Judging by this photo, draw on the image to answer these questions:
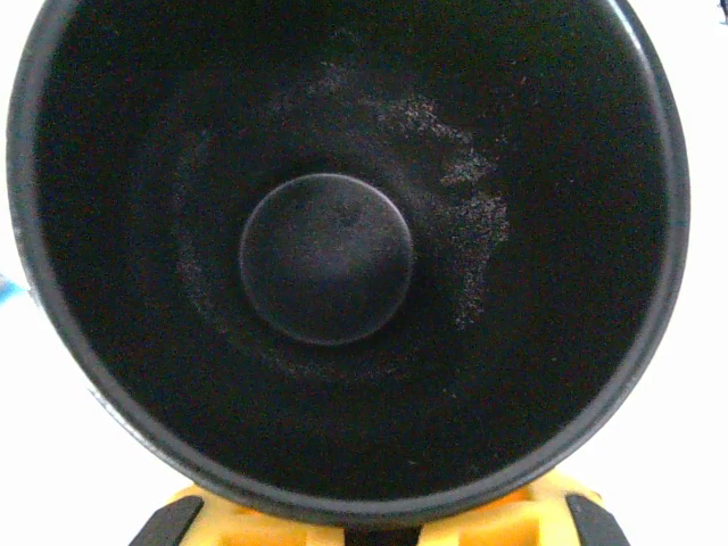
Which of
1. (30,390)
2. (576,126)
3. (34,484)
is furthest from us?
(30,390)

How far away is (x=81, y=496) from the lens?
0.295m

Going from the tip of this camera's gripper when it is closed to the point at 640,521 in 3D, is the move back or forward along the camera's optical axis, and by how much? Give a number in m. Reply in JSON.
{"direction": "forward", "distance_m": 0.202}

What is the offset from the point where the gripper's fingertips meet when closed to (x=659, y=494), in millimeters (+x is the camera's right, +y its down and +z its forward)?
(201, 112, 209)

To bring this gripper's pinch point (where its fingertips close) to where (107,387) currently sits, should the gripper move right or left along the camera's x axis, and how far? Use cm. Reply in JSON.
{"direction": "left", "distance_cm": 3.1}

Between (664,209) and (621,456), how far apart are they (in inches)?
12.30

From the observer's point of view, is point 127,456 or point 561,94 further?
point 127,456

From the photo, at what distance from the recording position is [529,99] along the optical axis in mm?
85

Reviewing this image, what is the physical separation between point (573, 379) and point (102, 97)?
0.082 m

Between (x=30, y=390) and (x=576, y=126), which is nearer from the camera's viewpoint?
(x=576, y=126)

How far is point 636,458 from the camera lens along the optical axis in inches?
12.22

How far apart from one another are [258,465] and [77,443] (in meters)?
0.321

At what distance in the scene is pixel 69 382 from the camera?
0.323 m

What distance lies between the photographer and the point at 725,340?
34.5 cm

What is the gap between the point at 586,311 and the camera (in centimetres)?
7.4

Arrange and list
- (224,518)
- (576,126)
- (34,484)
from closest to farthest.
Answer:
(224,518), (576,126), (34,484)

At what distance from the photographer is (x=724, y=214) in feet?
1.274

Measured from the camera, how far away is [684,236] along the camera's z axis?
0.063 m

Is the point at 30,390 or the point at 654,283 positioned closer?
the point at 654,283

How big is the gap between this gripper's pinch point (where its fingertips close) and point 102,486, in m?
0.289

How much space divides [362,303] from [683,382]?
32.3cm

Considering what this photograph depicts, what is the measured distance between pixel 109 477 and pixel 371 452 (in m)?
0.302

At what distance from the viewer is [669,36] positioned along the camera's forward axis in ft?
1.547

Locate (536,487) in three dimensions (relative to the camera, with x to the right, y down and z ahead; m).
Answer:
(0.025, 0.031, 0.065)

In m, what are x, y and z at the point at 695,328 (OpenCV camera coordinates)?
(0.261, 0.040, 0.348)

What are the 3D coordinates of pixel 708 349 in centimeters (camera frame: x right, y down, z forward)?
(26.5, 5.6, 34.2)
